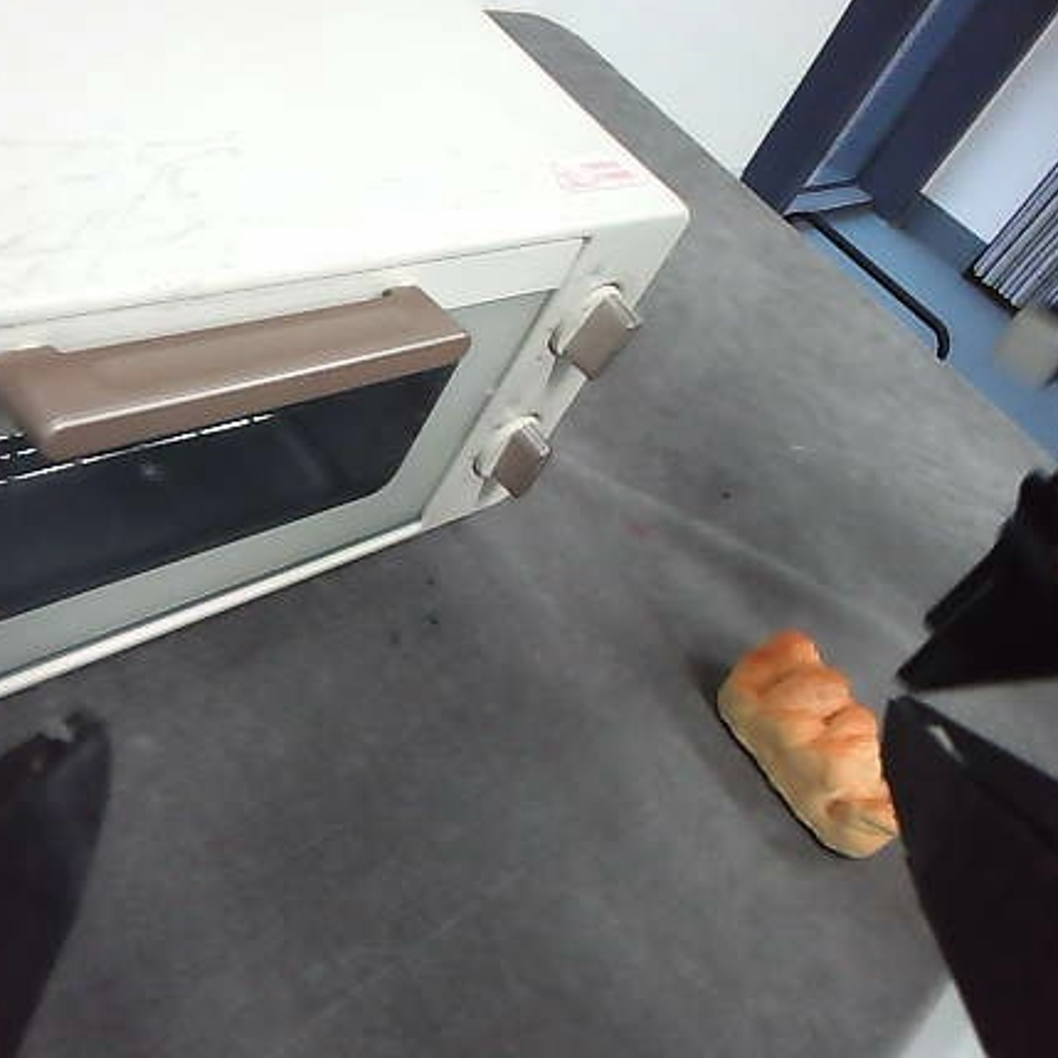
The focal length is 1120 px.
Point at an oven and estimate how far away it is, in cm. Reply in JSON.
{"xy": [139, 198], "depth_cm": 29.0}
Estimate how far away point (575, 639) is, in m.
0.542
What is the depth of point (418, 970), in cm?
39.6
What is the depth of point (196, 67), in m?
0.348
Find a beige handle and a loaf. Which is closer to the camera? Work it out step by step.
Beige handle: pixel (223, 368), depth ≈ 27.8 cm
Loaf: pixel (815, 738), depth ≈ 50.9 cm
Depths: 27.8 < 50.9
Closer: beige handle
